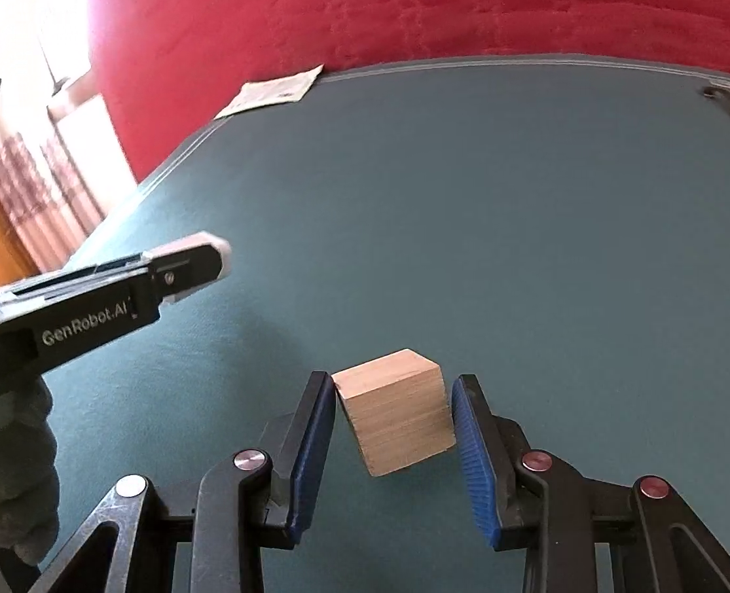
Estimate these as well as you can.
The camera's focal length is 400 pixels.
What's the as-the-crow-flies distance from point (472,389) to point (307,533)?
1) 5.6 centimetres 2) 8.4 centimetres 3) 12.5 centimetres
2) 8.4 centimetres
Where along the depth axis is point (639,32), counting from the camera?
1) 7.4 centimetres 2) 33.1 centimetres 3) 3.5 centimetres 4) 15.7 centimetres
2) 33.1 centimetres
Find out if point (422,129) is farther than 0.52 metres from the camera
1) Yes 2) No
2) No
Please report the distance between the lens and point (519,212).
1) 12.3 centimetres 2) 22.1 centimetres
2) 22.1 centimetres
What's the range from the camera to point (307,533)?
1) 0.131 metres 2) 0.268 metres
1) 0.131 metres
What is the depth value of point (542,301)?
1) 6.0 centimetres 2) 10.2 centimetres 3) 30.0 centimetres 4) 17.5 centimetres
4) 17.5 centimetres
